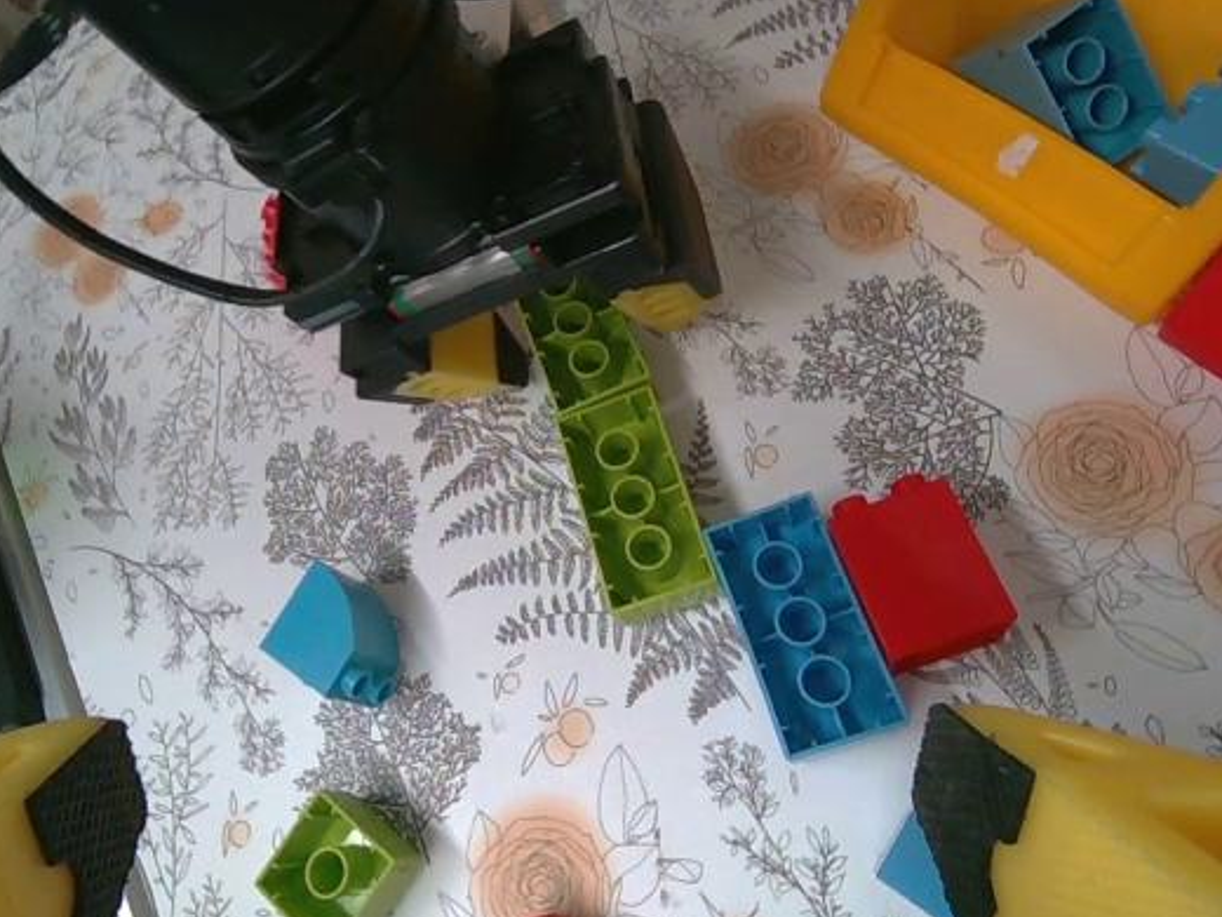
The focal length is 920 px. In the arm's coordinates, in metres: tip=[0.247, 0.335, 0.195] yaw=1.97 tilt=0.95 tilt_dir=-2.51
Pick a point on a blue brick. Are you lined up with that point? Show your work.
Blue brick: pixel (804, 621)
Where the gripper would land if lowered straight down: (730, 827)
Error right in the image: about 0.027 m
Error up in the image: about 0.049 m
Image right, in the arm's axes = (cos(yaw), sin(yaw)) = (cos(1.97), sin(1.97)) = (-0.389, 0.921)
Image up, in the arm's axes = (-sin(yaw), cos(yaw)) = (-0.921, -0.389)
Move = error right * image right + error up * image up = 0.027 * (-0.389, 0.921) + 0.049 * (-0.921, -0.389) = (-0.056, 0.006) m
Goal = tip + move = (0.247, 0.335) + (-0.056, 0.006) = (0.191, 0.341) m
Length of the move = sqrt((-0.056)^2 + 0.006^2) = 0.056 m
Lined up (within 0.02 m)? 0.056 >= 0.02, so no
